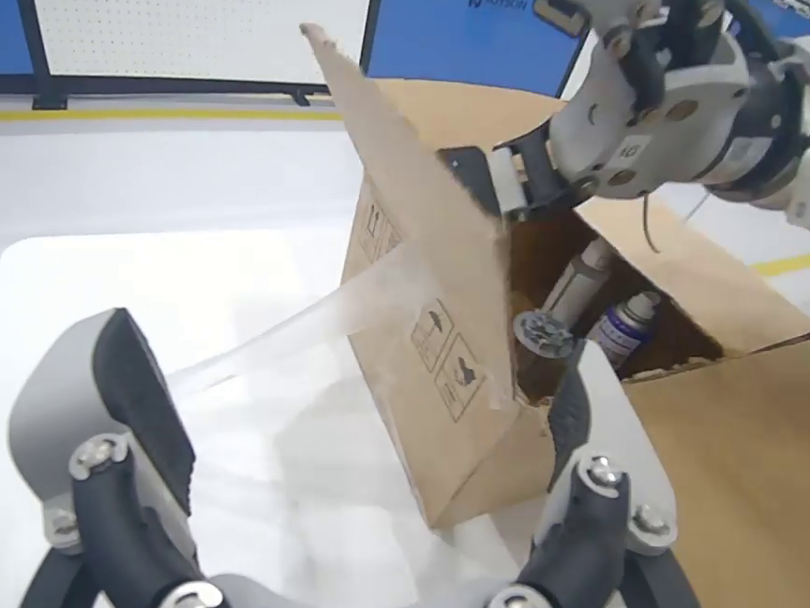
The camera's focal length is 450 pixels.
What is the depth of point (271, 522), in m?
0.311
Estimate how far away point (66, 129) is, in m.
1.760
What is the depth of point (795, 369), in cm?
27.3
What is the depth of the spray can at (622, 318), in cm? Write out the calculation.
Actual size ≈ 4.1 cm
Edge pixels: (609, 306), (646, 339)
Size in the image = √((646 - 609)² + (339 - 306)²) = 50 px
Depth = focal length × actual size / size in the image = 450 × 4.1 / 50 = 36.9 cm
